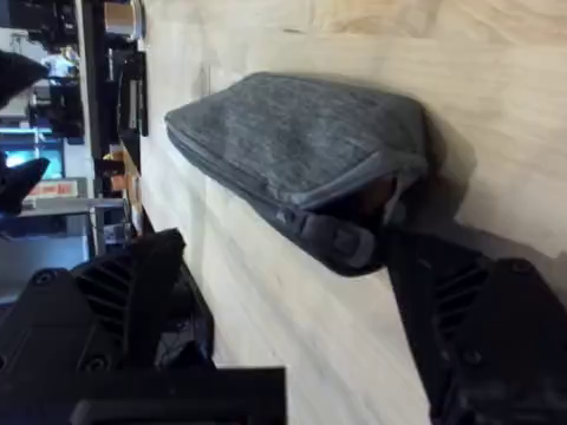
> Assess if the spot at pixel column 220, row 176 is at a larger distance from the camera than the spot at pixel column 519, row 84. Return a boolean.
true
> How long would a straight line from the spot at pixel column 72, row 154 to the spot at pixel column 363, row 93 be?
186.6 inches
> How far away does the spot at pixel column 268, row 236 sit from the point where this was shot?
16.0 inches
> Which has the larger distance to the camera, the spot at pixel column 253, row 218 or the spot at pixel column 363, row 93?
the spot at pixel column 253, row 218
